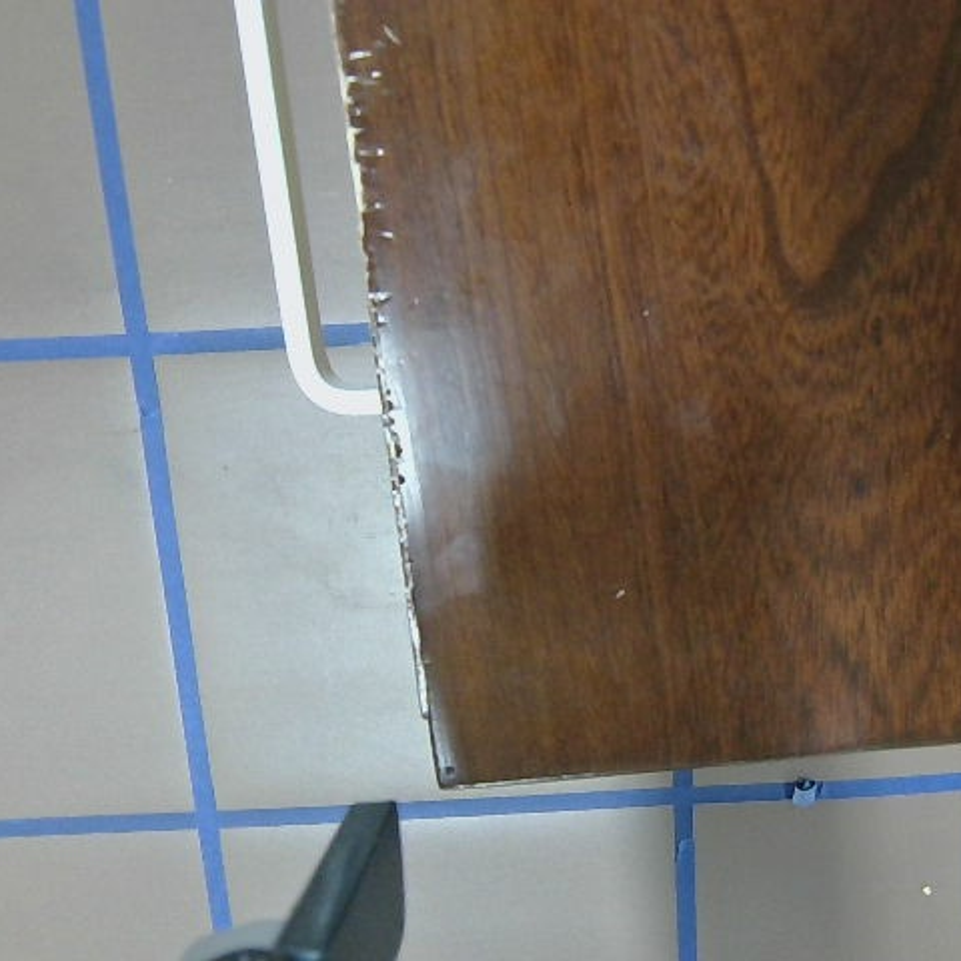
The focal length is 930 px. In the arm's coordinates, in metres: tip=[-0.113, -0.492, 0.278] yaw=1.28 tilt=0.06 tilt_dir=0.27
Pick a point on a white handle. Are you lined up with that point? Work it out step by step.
White handle: at (277, 209)
Where the gripper would land: (647, 661)
Offset right in the picture ≈ -0.100 m
Offset up in the picture ≈ 0.120 m
Picture right, in the arm's axes = (cos(yaw), sin(yaw)) = (cos(1.28), sin(1.28)) = (0.287, 0.958)
Picture up, in the arm's axes = (-sin(yaw), cos(yaw)) = (-0.958, 0.287)
Move = offset right × picture right + offset up × picture up = -0.100 × (0.287, 0.958) + 0.120 × (-0.958, 0.287) = (-0.144, -0.061) m
Target = tip + move = (-0.113, -0.492) + (-0.144, -0.061) = (-0.257, -0.553) m
Length of the move = √((-0.144)² + (-0.061)²) = 0.156 m
Lined up (within 0.02 m)? 0.156 ≥ 0.02, so no
